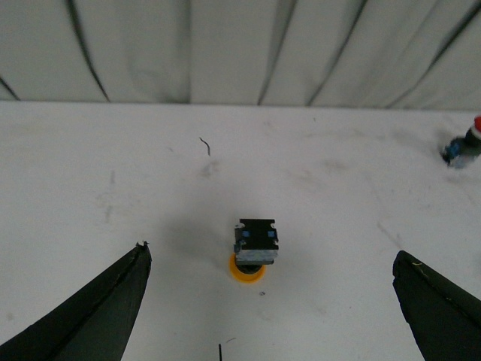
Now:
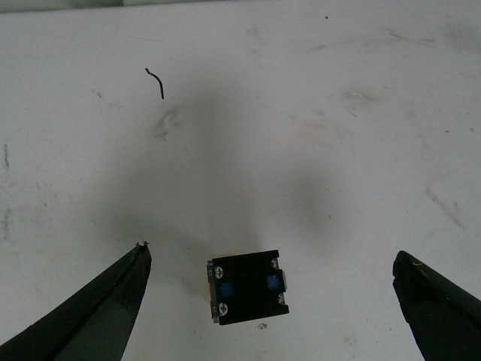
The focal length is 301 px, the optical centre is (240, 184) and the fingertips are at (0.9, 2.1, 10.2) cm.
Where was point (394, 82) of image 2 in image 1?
[357, 159]
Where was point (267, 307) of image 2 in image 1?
[267, 244]
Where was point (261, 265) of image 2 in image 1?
[265, 225]
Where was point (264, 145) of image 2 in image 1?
[270, 187]
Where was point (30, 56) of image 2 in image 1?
[133, 125]
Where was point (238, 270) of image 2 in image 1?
[252, 225]
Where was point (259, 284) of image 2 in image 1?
[263, 234]
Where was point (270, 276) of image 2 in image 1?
[269, 231]
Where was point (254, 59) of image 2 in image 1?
[267, 138]
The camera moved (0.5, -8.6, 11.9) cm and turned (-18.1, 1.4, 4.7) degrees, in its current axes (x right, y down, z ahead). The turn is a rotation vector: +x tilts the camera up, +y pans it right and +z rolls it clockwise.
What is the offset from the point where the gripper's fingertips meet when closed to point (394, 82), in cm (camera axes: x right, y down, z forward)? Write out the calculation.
Same point in image 1: (357, 159)
Lens distortion: small
Without the rotation = (357, 159) rotated by (18.1, -1.4, -4.7) degrees = (352, 48)
Parallax in x = 352 - 394 = -42 px
Pixels from centre = 352 - 240 = 112 px
Depth = (focal length * move right - pixels from centre * move ahead) / parallax = (301 * 0.5 - 112 * 11.9) / (-42) = (150.5 - 1332.8) / (-42) = -1182.3 / (-42) = 28.1 cm
Right of the camera: about 14.6 cm
Down from the camera: about -9.7 cm
From the fingertips = (right, down, depth) - fingertips = (14.6, -9.7, 28.1) - (0.9, 2.1, 10.2) = (13.7, -11.8, 17.9) cm
Between the fingers? no
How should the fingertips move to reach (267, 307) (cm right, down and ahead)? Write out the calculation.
Same point in image 1: (267, 244)
Lens distortion: small
Without the rotation = (267, 244) rotated by (18.1, -1.4, -4.7) degrees = (260, 146)
Parallax in y = 146 - 307 = -161 px
Pixels from centre = 146 - 184 = -38 px
Depth = (focal length * move down - pixels from centre * move ahead) / parallax = (301 * (-8.6) - (-38) * 11.9) / (-161) = (-2588.6 - (-452.2)) / (-161) = -2136.4 / (-161) = 13.3 cm
Right of the camera = (x - centre x) * depth / focal length = (267 - 240) * 13.3 / 301 = 1.2 cm
Down from the camera = (y - centre y) * depth / focal length = (307 - 184) * 13.3 / 301 = 5.4 cm
From the fingertips = (right, down, depth) - fingertips = (1.2, 5.4, 13.3) - (0.9, 2.1, 10.2) = (0.3, 3.3, 3.1) cm
Between the fingers? no
